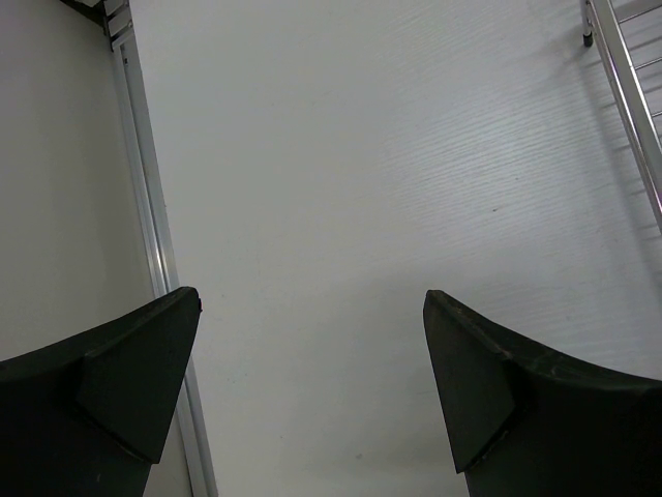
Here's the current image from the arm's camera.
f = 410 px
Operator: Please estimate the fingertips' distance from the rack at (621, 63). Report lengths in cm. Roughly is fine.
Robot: 17 cm
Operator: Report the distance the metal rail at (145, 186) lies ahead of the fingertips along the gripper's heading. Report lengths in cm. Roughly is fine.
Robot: 27 cm
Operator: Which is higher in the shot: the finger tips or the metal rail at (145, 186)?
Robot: the metal rail at (145, 186)
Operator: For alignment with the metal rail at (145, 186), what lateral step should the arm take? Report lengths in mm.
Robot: 204 mm left
